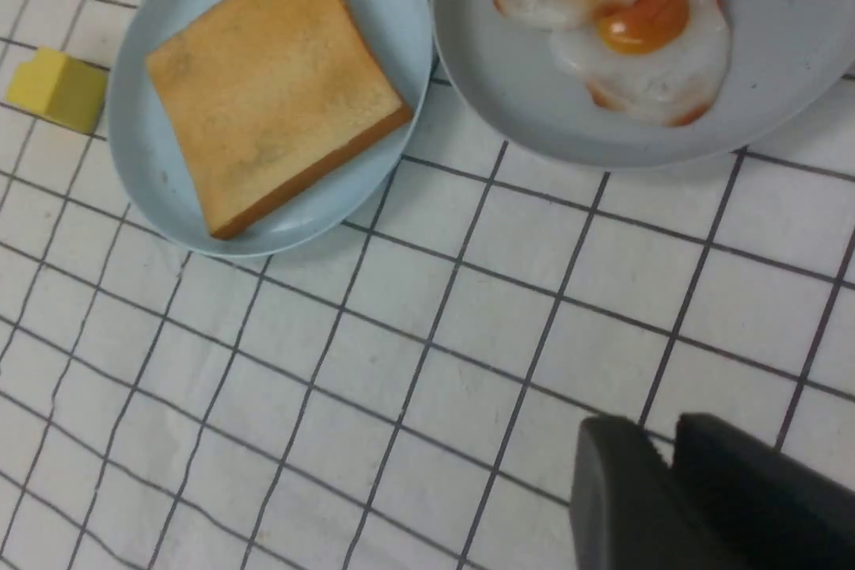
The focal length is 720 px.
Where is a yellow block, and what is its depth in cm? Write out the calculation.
Pixel: (58, 85)
Opposite edges: (46, 119), (72, 58)
Span in pixels = √((72 − 46)² + (119 − 58)²) = 66 px
True span ≈ 3.7 cm
Distance = focal length × true span ÷ span in pixels = 720 × 3.7 ÷ 66 = 40.4 cm
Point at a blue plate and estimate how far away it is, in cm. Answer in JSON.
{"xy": [396, 24], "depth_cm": 36.2}
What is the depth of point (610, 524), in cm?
8.3
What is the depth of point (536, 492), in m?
0.31
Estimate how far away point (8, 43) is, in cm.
46.8
